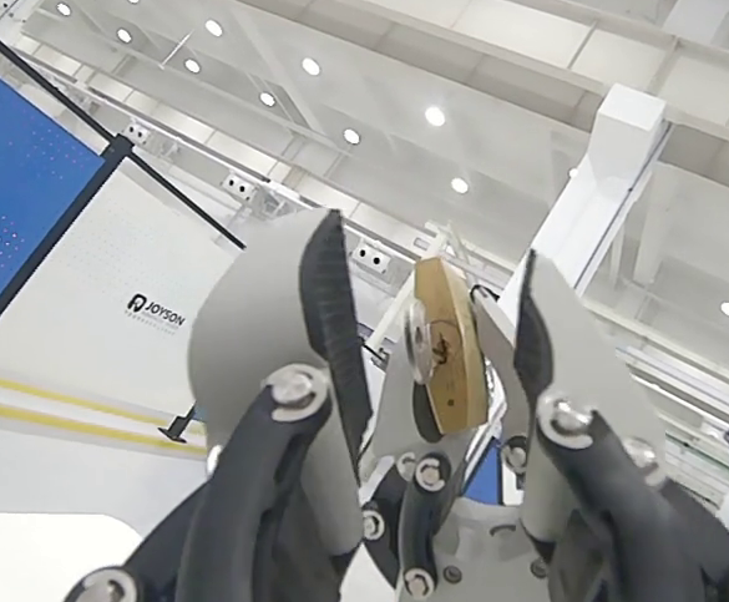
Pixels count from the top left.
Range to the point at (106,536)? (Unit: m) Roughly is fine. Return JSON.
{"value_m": 0.7}
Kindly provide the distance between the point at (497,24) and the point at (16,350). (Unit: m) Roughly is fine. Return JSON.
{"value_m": 3.8}
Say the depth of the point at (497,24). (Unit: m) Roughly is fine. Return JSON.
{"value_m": 4.4}
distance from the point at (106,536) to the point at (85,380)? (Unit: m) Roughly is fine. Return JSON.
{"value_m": 2.6}
